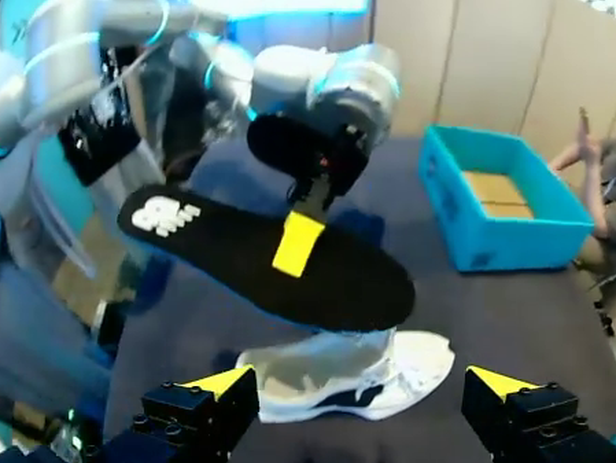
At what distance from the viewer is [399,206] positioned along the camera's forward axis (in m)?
0.631

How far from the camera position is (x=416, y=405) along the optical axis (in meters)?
0.327

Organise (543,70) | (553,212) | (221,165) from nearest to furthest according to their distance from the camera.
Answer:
(553,212), (221,165), (543,70)

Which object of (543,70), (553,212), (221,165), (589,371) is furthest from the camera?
(543,70)

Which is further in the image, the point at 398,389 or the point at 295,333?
the point at 295,333

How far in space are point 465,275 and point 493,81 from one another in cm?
211.1

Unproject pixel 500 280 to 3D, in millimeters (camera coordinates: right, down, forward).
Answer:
(366, 88, 461)

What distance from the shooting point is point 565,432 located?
3.9cm

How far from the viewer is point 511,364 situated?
34.1cm

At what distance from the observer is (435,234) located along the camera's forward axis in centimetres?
56.3

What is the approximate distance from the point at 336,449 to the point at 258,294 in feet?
0.892

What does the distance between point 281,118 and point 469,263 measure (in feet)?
1.371

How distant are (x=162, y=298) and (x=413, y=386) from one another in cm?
46.1

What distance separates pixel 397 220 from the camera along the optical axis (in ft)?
1.968

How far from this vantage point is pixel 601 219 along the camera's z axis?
64.9cm

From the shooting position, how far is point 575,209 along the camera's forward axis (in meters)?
0.419

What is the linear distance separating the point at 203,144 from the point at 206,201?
2350 millimetres

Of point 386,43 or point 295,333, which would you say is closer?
point 295,333

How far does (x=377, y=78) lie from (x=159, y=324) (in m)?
0.510

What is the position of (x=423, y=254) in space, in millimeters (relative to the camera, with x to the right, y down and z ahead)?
(221, 43, 524)

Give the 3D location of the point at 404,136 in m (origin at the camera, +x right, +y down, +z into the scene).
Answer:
(0.307, -0.325, 0.894)

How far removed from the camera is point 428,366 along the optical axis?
1.021ft

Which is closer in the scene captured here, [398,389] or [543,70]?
[398,389]
